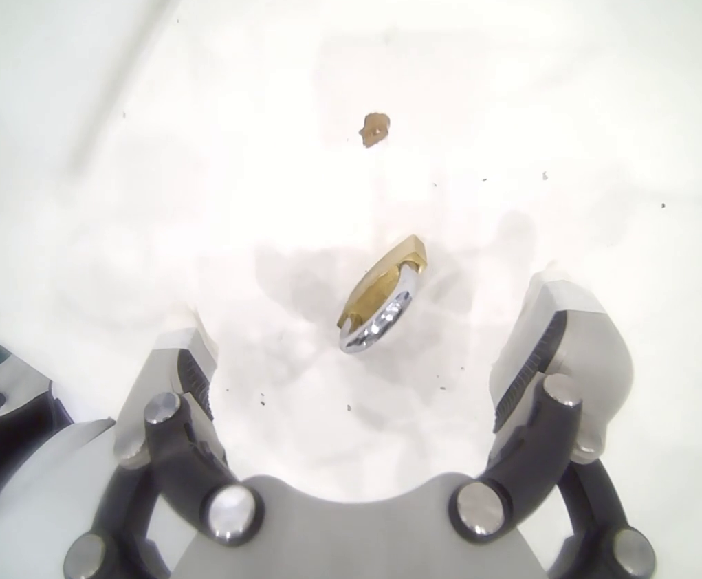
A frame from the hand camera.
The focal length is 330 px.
(1) Measure the spot at [307, 131] to the small brown scrap at [376, 130], straight line. A rough figure will do. Reply in plain English.
Solution: They're about 30 mm apart.
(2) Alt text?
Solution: An open robotic gripper reaches toward a brass padlock on a white surface.
(3) How far is the small brown scrap at [376, 130] from where the picture was taken? A rough figure will do. Reply in plain English.
Solution: Approximately 138 mm.
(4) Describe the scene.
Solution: A two-fingered gripper in grey and black is open over a bright white surface. A brass padlock with a shiny silver shackle lies between and just beyond its fingers. A small brown scrap lies farther away, and tiny dark specks are scattered around.
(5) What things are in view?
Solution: A brass padlock with a silver shackle, a small brown scrap, some dark specks, a white surface and a robotic gripper are in view.
